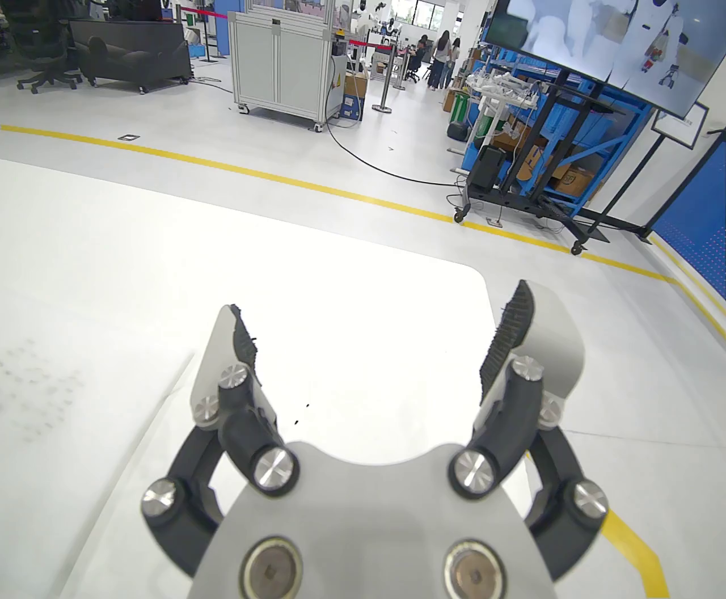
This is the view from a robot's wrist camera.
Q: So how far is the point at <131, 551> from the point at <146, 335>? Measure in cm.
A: 18.0 centimetres
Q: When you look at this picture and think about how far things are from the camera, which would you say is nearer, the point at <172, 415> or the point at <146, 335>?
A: the point at <172, 415>
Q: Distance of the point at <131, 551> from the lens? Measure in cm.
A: 15.8 centimetres
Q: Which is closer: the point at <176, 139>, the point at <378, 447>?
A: the point at <378, 447>
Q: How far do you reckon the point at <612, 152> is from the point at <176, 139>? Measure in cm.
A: 362.2 centimetres
